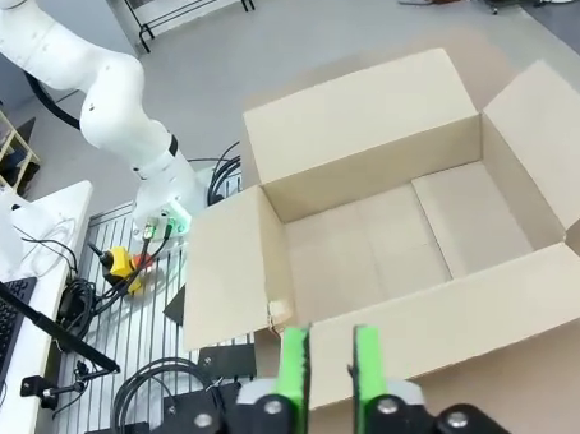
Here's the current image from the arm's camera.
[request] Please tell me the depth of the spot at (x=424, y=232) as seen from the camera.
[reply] It's roughly 64.5 centimetres from the lens.
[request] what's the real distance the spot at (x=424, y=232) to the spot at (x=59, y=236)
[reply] The distance is about 91.8 centimetres.
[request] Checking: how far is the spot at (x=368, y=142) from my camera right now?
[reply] It's roughly 65.9 centimetres from the lens.
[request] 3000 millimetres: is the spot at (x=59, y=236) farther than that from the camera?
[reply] no
